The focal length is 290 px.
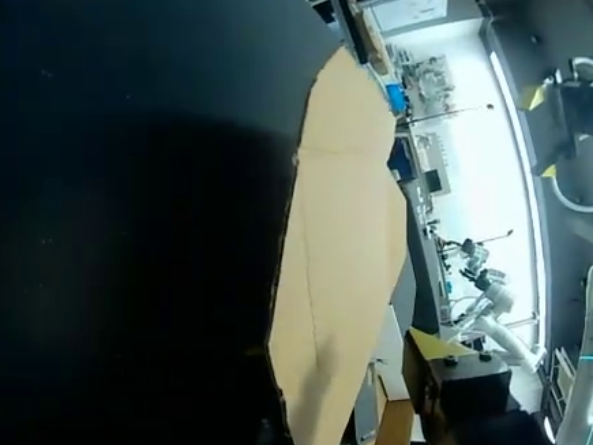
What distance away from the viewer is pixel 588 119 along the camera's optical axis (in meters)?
0.215

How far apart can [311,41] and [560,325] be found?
18.158ft

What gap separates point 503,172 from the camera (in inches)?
146.55

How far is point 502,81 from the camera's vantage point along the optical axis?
3.251m

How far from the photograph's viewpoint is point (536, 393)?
130.11 inches

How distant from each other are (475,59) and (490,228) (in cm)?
296.7

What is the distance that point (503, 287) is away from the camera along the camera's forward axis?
1.194 meters

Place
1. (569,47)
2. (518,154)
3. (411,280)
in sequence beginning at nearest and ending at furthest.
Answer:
1. (411,280)
2. (569,47)
3. (518,154)

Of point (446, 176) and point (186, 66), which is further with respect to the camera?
point (446, 176)

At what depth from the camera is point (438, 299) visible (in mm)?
1332

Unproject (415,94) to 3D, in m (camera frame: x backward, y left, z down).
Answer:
(-4.141, -1.872, -2.159)

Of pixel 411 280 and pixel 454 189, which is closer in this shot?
pixel 411 280

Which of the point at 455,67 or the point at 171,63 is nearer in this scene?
the point at 171,63

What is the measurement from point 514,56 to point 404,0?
1.962 meters

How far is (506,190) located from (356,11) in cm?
409.4

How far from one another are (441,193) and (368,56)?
3.668 metres

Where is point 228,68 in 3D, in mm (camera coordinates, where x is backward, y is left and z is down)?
(-183, 54, -109)

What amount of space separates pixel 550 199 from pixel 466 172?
1477 millimetres

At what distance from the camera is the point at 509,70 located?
2.999 metres

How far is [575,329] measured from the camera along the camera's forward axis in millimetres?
2895

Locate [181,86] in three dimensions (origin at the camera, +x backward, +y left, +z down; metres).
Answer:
(-0.141, 0.068, -0.075)

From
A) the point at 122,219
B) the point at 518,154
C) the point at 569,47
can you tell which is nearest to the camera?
the point at 122,219

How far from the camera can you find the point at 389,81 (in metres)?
1.643
